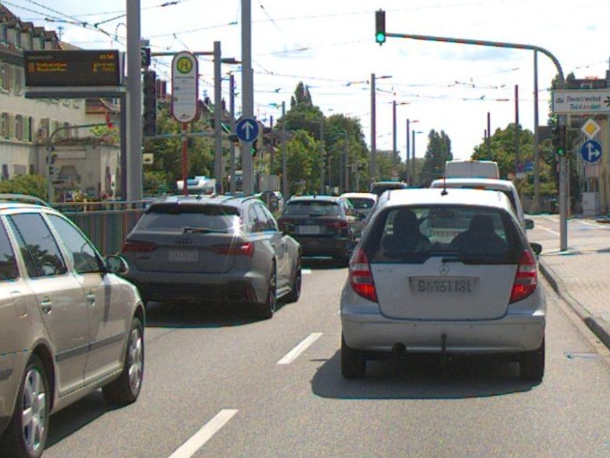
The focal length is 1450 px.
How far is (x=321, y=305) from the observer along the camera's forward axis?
20803 mm

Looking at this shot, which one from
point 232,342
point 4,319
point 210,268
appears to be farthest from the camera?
point 210,268

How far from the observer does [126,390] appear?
10.5 meters

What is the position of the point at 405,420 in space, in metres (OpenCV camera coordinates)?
(0.70, 1.27, 10.08)

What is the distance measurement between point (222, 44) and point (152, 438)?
24.5 metres

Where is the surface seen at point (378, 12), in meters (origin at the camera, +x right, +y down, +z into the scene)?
(1.94, -5.48, 38.42)

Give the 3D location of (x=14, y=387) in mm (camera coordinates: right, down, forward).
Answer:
(-1537, 802, 7958)

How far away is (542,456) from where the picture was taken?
28.2 feet

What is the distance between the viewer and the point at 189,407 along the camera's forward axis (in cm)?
1084

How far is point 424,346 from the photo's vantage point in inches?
462

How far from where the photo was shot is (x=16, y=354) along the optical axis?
787cm

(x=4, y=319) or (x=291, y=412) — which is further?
(x=291, y=412)

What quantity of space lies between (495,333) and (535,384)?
0.65 metres

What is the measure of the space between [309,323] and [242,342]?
8.06 feet

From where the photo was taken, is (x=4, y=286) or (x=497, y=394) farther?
(x=497, y=394)

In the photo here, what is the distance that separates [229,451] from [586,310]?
1194cm

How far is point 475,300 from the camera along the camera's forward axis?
11.8 metres

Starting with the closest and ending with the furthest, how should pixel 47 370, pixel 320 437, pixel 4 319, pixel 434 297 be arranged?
1. pixel 4 319
2. pixel 47 370
3. pixel 320 437
4. pixel 434 297

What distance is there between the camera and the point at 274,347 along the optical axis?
1501cm

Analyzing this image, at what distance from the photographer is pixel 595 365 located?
13.3 metres

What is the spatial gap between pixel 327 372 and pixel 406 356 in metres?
1.10

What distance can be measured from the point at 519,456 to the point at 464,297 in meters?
3.17

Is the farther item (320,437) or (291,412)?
(291,412)
